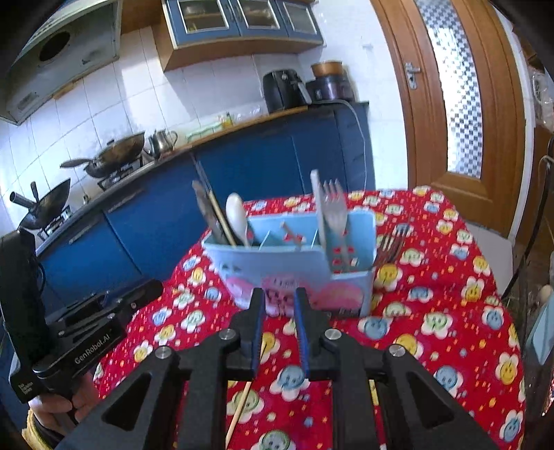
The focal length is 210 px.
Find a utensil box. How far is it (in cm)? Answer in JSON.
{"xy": [276, 266], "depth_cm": 20.8}
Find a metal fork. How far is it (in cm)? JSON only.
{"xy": [335, 210], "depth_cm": 21.7}
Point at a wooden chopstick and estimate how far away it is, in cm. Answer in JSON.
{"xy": [245, 396], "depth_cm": 17.6}
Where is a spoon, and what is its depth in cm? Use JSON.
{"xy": [235, 211], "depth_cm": 26.4}
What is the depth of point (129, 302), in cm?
13.7
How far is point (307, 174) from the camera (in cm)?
105.8
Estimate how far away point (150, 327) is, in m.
0.286
